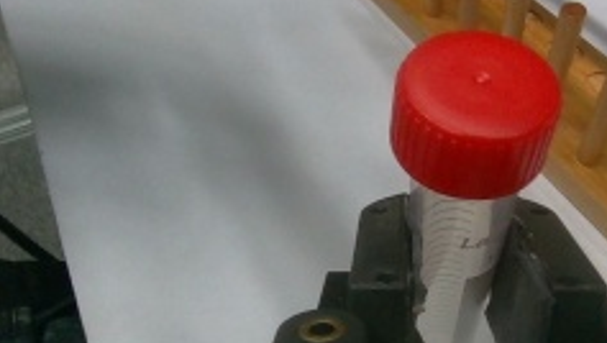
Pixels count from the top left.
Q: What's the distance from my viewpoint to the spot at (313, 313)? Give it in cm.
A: 7
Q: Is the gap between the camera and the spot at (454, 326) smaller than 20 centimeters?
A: Yes
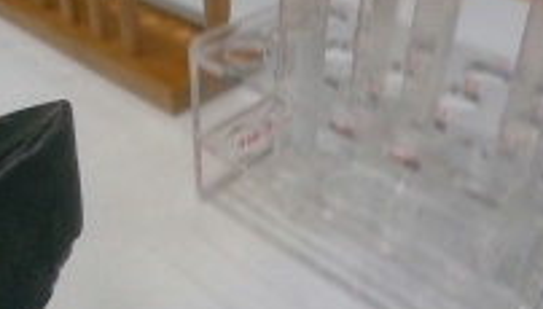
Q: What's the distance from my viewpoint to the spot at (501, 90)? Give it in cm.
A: 20
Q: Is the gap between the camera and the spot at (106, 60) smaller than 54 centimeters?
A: Yes
